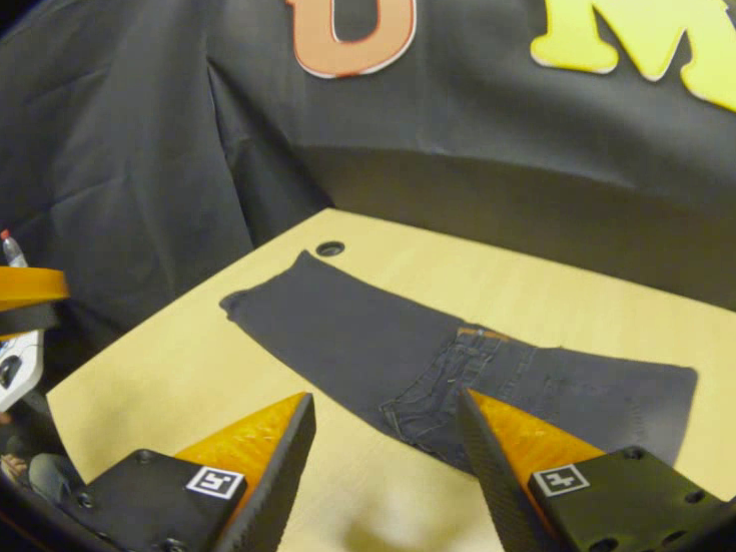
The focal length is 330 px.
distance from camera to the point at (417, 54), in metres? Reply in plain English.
The camera is separated from the point at (417, 54) by 0.405 metres.

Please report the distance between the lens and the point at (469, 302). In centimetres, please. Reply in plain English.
In camera coordinates, the point at (469, 302) has a depth of 43.8 centimetres.

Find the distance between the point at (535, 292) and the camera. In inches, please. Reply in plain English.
The point at (535, 292) has a depth from the camera of 17.2 inches.

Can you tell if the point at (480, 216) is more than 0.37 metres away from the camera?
Yes.

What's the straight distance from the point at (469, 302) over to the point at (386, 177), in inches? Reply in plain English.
The Euclidean distance from the point at (469, 302) to the point at (386, 177) measures 12.7 inches.

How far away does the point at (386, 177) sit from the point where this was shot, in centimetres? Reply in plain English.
The point at (386, 177) is at a depth of 59.6 centimetres.

